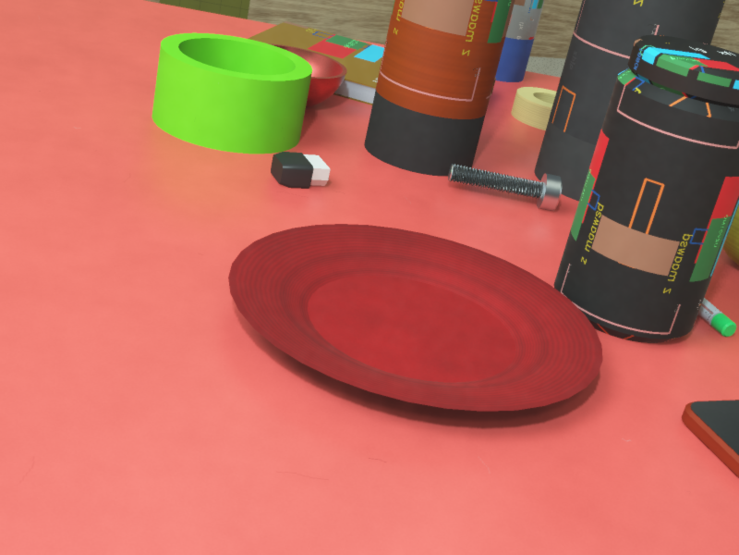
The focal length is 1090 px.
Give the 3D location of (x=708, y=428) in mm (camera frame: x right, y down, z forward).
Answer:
(146, 65, 467)

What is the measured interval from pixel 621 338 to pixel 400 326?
12.2 cm

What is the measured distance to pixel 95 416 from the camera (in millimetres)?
398

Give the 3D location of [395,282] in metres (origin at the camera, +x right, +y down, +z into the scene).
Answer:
(0.013, 0.003, 0.545)

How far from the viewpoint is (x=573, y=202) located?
0.725 m

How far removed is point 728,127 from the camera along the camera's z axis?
0.496 metres

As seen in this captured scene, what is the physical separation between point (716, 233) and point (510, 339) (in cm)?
11.4

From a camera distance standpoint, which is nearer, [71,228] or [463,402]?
[463,402]

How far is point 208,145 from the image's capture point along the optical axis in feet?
2.217

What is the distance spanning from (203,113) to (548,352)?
28.6 cm

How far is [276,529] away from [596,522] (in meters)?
0.122

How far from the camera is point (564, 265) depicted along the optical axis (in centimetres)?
56.2

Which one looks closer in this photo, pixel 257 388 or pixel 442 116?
pixel 257 388

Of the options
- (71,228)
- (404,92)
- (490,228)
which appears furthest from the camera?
(404,92)

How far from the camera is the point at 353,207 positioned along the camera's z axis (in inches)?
25.03

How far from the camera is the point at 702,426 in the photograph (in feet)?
1.540

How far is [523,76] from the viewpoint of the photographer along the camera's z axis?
1005 mm
